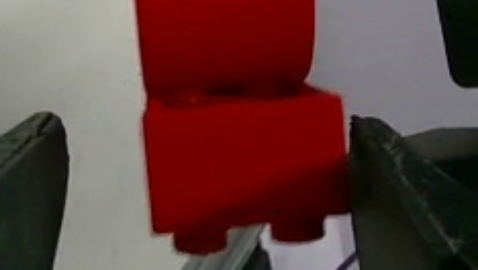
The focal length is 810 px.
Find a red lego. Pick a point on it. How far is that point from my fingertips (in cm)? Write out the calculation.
Where the fingertips would meet: at (205, 132), depth: about 14.9 cm
Red lego: at (242, 138), depth: about 12.6 cm
Ahead = object depth - fingertip depth = 12.6 - 14.9 = -2.3 cm
Right of the fingertips: about 0.7 cm
Down from the fingertips: about -0.2 cm
Total distance = sqrt(ahead^2 + right^2 + down^2) = sqrt((-2.3)^2 + 0.7^2 + (-0.2)^2) = 2.4 cm
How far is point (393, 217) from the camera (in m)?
0.112
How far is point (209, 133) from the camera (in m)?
0.125
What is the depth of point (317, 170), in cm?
12.8
